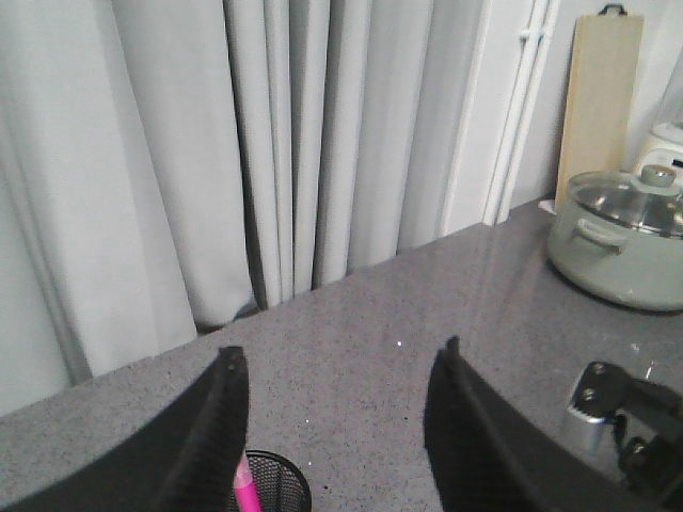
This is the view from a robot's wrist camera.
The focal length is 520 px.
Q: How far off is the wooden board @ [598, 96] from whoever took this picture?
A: 1107 mm
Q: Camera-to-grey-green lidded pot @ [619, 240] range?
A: 742 mm
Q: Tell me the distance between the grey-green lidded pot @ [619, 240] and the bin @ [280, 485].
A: 581 mm
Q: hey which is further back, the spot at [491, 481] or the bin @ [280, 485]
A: The bin @ [280, 485]
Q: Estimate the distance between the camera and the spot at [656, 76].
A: 1206 mm
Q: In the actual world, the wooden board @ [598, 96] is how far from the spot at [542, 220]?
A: 292 mm
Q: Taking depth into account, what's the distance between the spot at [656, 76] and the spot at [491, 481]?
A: 1384 mm
